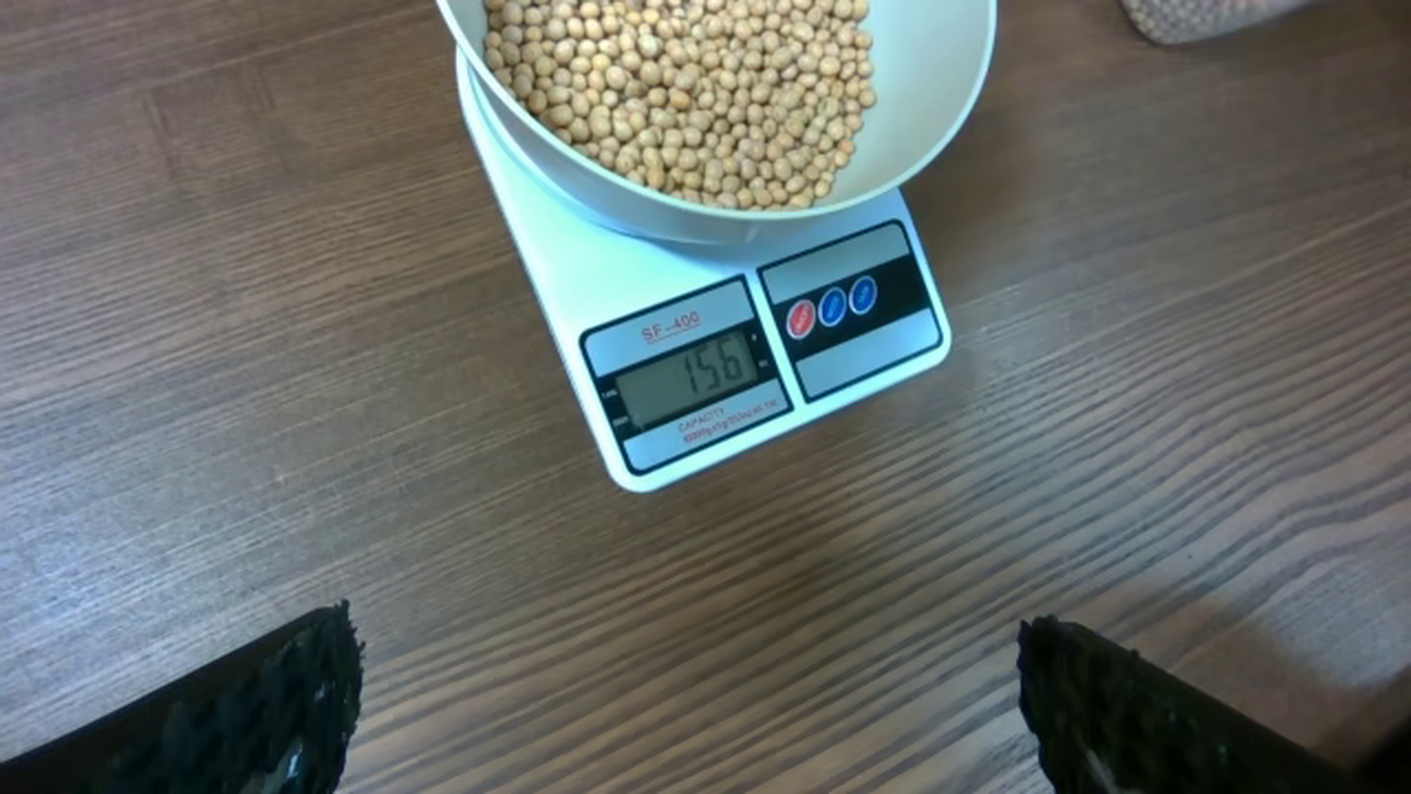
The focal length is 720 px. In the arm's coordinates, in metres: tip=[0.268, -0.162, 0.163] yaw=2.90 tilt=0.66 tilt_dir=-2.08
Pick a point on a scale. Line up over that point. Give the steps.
Scale: pixel (722, 340)
Spot straight below the gripper: (606, 573)
Gap right in the picture: about 0.038 m
Gap up in the picture: about 0.085 m
Picture right, in the arm's axes = (cos(yaw), sin(yaw)) = (cos(2.90), sin(2.90)) = (-0.971, 0.239)
Picture up, in the arm's axes = (-sin(yaw), cos(yaw)) = (-0.239, -0.971)
Move = gap right * picture right + gap up * picture up = 0.038 * (-0.971, 0.239) + 0.085 * (-0.239, -0.971) = (-0.057, -0.073) m
Target = tip + move = (0.268, -0.162) + (-0.057, -0.073) = (0.211, -0.235) m
Distance to move = sqrt((-0.057)^2 + (-0.073)^2) = 0.093 m
Lined up before moving (within 0.02 m)? 0.093 >= 0.02, so no
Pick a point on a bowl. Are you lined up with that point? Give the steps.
Bowl: pixel (933, 34)
Spot straight below the gripper: (606, 573)
Gap right in the picture: about 0.096 m
Gap up in the picture: about 0.180 m
Picture right, in the arm's axes = (cos(yaw), sin(yaw)) = (cos(2.90), sin(2.90)) = (-0.971, 0.239)
Picture up, in the arm's axes = (-sin(yaw), cos(yaw)) = (-0.239, -0.971)
Move = gap right * picture right + gap up * picture up = 0.096 * (-0.971, 0.239) + 0.180 * (-0.239, -0.971) = (-0.136, -0.152) m
Target = tip + move = (0.268, -0.162) + (-0.136, -0.152) = (0.132, -0.314) m
Distance to move = sqrt((-0.136)^2 + (-0.152)^2) = 0.204 m
Lined up (within 0.02 m)? 0.204 >= 0.02, so no
